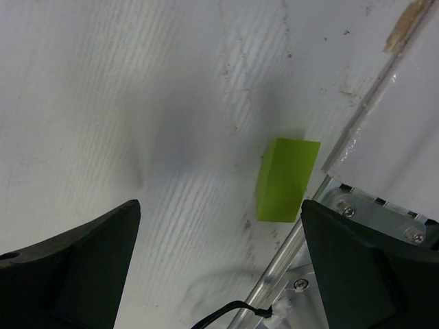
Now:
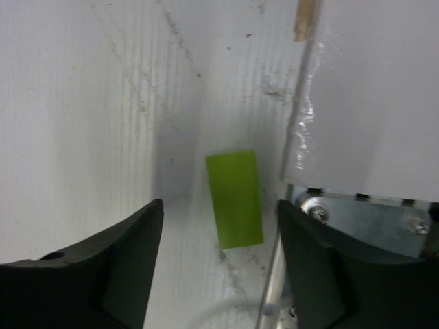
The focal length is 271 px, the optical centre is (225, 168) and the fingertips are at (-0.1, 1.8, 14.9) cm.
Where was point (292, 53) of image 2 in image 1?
[376, 61]
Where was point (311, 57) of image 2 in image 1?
[393, 71]
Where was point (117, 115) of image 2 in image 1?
[199, 70]
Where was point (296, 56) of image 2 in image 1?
[378, 65]
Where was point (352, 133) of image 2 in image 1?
[397, 147]
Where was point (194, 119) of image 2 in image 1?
[269, 96]
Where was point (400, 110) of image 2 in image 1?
out of view
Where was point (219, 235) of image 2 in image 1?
[257, 207]
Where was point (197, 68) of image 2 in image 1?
[291, 48]
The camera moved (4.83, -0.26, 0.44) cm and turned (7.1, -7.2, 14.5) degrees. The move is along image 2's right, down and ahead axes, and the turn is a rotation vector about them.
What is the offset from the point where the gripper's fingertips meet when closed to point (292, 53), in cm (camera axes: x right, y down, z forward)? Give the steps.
Match in image 1: (376, 61)
Lens distortion: small
Without the rotation = (376, 61) rotated by (-7.1, 7.2, -14.5) degrees = (385, 53)
Parallax in x = 385 - 292 = 93 px
Pixels from centre = 385 - 225 = 160 px
Depth = (focal length × move right - pixels from centre × move ahead) / parallax = (271 × 4.83 - 160 × 0.44) / 93 = (1308.93 - 70.4) / 93 = 1238.53 / 93 = 13.3 cm
Right of the camera = (x - centre x) × depth / focal length = (292 - 225) × 13.3 / 271 = 3.3 cm
Down from the camera = (y - centre y) × depth / focal length = (53 - 168) × 13.3 / 271 = -5.6 cm
From the fingertips = (right, down, depth) - fingertips = (3.3, -5.6, 13.3) - (-0.1, 1.8, 14.9) = (3.4, -7.4, -1.6) cm
If I closed now, would that point be between the fingertips? no
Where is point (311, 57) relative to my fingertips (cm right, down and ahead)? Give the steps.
Match in image 1: (393, 71)
Lens distortion: small
Without the rotation = (393, 71) rotated by (-7.1, 7.2, -14.5) degrees = (407, 57)
Parallax in x = 407 - 311 = 96 px
Pixels from centre = 407 - 225 = 182 px
Depth = (focal length × move right - pixels from centre × move ahead) / parallax = (271 × 4.83 - 182 × 0.44) / 96 = (1308.93 - 80.08) / 96 = 1228.85 / 96 = 12.8 cm
Right of the camera = (x - centre x) × depth / focal length = (311 - 225) × 12.8 / 271 = 4.1 cm
Down from the camera = (y - centre y) × depth / focal length = (57 - 168) × 12.8 / 271 = -5.2 cm
From the fingertips = (right, down, depth) - fingertips = (4.1, -5.2, 12.8) - (-0.1, 1.8, 14.9) = (4.2, -7.0, -2.1) cm
If I closed now, would that point be between the fingertips? no
